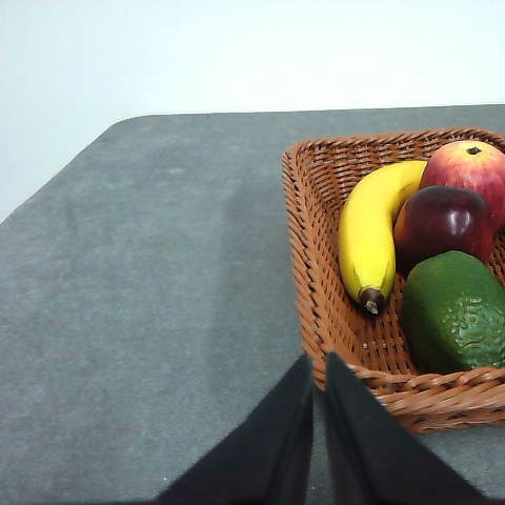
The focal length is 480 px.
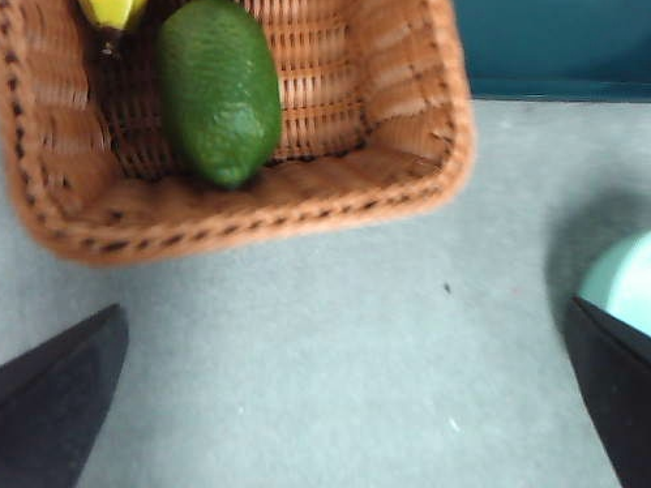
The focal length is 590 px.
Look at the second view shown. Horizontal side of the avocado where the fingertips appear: right
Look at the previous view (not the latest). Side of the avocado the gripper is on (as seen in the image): left
